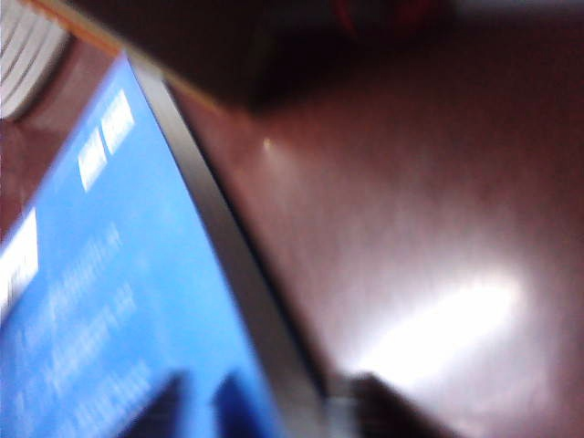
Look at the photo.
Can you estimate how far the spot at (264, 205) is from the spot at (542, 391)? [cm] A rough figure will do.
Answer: 10
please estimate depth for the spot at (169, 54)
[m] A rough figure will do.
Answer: 0.14
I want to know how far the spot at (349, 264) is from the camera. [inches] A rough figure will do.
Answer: 5
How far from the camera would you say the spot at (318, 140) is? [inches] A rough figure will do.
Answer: 5
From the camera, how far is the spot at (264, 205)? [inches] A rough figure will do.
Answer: 6
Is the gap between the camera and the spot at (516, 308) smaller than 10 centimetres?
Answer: yes
